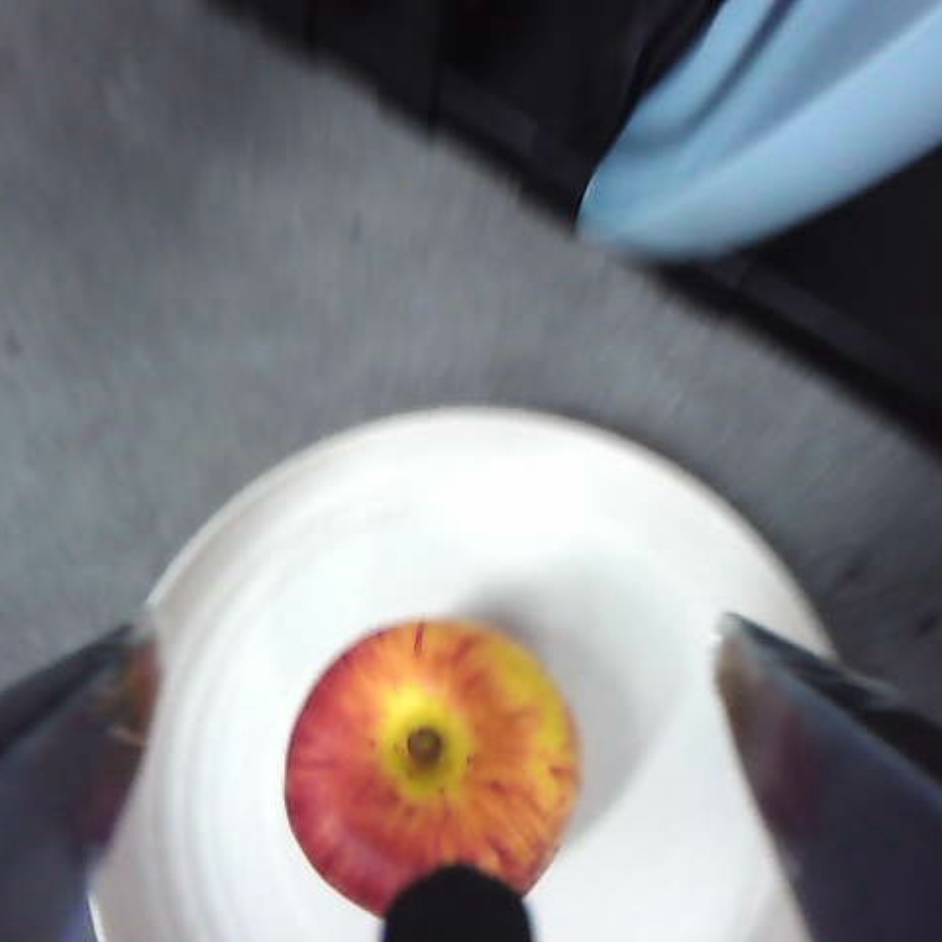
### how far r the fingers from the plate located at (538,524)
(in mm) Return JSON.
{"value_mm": 134}

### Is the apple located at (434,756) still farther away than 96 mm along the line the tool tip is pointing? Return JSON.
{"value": false}

